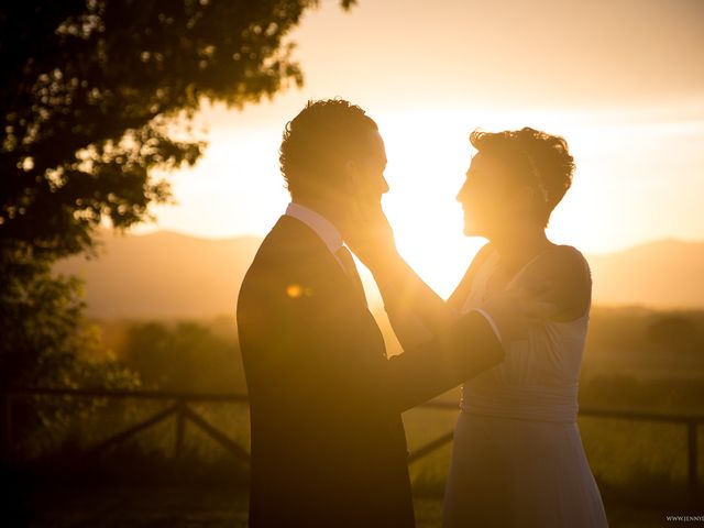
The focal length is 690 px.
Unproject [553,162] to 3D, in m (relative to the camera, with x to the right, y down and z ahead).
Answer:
(1.03, -0.52, 3.52)

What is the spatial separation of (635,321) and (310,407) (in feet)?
239

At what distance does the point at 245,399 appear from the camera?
33.1 ft

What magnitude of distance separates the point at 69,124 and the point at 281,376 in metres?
11.8

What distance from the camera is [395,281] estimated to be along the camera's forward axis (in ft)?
8.50

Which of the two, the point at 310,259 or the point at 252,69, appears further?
the point at 252,69

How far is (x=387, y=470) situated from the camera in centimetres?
224

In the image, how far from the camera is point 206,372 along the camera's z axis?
27625 millimetres

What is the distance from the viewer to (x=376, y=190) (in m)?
2.46

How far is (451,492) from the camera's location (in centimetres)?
365

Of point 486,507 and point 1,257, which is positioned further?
point 1,257

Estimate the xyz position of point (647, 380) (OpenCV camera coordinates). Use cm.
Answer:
(1314, 516, 3070)

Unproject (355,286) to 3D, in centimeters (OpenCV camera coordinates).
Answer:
(1, 8, 233)

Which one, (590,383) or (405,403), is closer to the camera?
(405,403)

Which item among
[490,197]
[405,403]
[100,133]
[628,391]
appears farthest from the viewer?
[628,391]

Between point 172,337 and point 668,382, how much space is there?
73.3 feet

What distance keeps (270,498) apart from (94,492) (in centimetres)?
902

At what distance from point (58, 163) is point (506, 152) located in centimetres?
1080

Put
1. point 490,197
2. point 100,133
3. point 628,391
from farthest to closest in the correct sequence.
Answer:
point 628,391 > point 100,133 > point 490,197

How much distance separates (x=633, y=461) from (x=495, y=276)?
26.5 feet

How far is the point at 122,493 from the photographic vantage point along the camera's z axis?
400 inches

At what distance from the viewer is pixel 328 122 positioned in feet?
8.04

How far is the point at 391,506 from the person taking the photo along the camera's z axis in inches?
88.6
